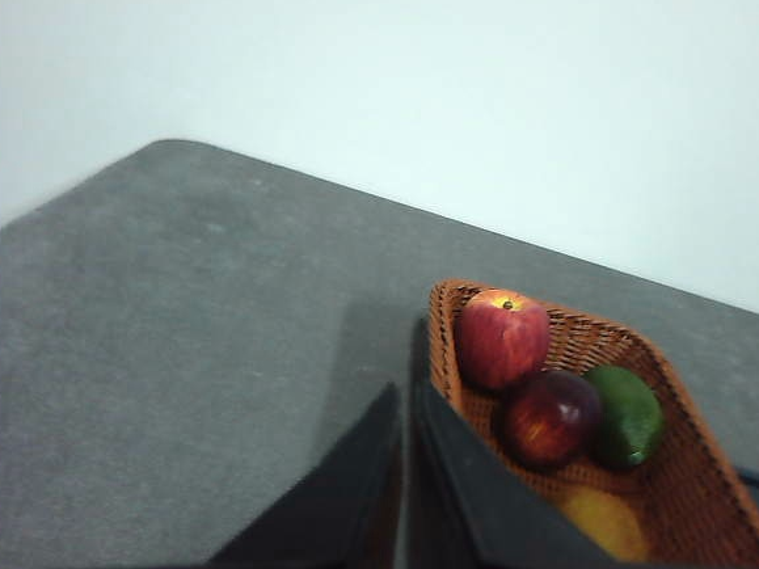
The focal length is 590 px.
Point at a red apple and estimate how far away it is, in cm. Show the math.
Location: (504, 338)
Edges: (502, 290), (502, 390)
Apparent size = 390 - 290 = 100 px
Actual size ≈ 7.4 cm
Depth = focal length · actual size / apparent size = 590 · 7.4 / 100 = 43.7 cm
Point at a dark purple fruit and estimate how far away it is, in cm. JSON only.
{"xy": [551, 420], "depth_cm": 36.7}
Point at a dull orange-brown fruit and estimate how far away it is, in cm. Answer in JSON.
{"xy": [603, 521], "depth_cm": 30.7}
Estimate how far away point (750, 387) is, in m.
0.620
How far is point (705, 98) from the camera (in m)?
0.700
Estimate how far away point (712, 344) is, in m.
0.686
